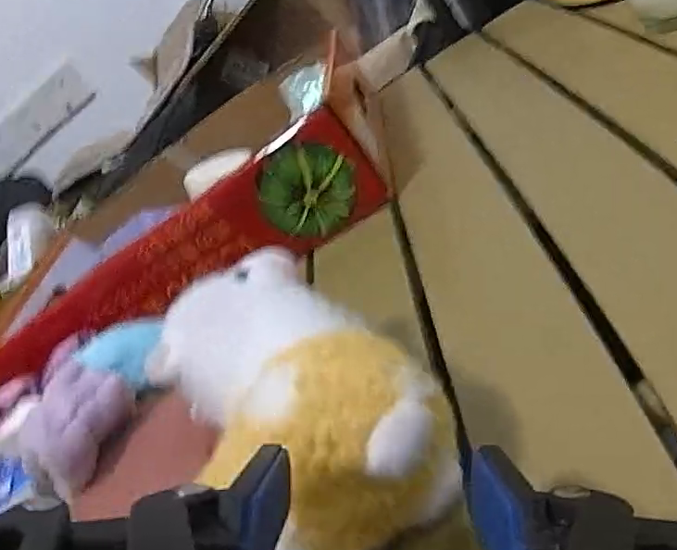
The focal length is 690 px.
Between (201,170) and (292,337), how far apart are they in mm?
395

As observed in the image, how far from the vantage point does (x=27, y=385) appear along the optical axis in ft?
1.364

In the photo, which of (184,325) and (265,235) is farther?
(265,235)

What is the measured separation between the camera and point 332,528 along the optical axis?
0.554 feet

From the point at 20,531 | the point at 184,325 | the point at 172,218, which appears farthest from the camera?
the point at 172,218

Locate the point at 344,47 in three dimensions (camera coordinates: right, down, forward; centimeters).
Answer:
(0.3, -17.6, 51.6)

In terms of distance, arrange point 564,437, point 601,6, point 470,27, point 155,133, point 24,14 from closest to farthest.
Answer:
point 564,437 → point 601,6 → point 470,27 → point 155,133 → point 24,14

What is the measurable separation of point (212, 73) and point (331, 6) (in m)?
0.154

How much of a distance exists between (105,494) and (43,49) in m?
1.056

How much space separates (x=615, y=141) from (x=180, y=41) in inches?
25.57

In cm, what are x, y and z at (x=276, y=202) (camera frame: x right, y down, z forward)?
(-3.5, -4.1, 38.4)

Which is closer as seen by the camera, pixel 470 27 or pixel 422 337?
pixel 422 337

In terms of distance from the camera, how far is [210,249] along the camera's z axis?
39.9 cm

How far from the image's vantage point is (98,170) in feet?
2.613

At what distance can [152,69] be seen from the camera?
2.833 feet

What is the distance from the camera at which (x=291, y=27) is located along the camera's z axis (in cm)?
74.0

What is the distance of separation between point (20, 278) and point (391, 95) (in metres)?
0.399

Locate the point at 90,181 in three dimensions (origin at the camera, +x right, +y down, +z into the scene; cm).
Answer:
(-31.6, -11.9, 83.3)

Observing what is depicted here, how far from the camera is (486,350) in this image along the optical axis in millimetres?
241

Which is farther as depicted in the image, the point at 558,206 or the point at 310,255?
the point at 310,255

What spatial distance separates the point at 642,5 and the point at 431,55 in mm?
279

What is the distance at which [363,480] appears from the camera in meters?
0.170

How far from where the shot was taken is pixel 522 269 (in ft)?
0.869
